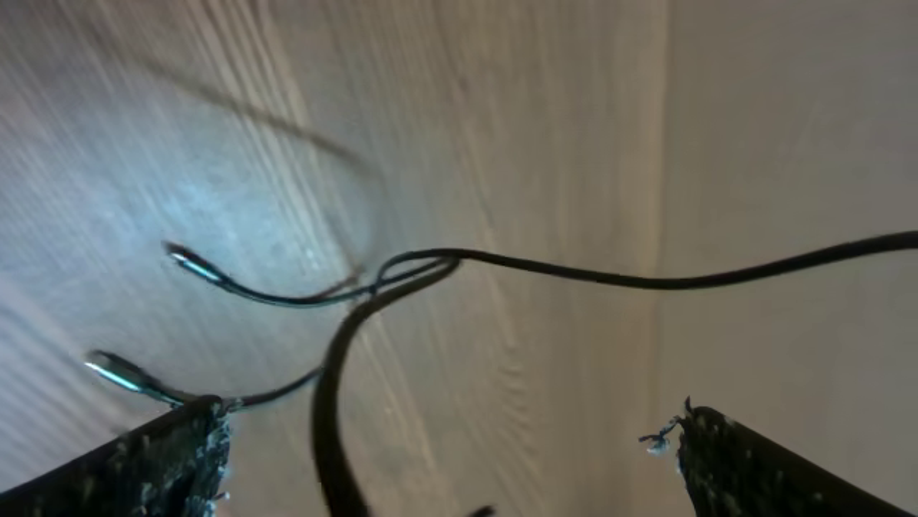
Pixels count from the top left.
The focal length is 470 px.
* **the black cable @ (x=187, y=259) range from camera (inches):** 10.5
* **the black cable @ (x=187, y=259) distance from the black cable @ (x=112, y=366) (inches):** 2.9
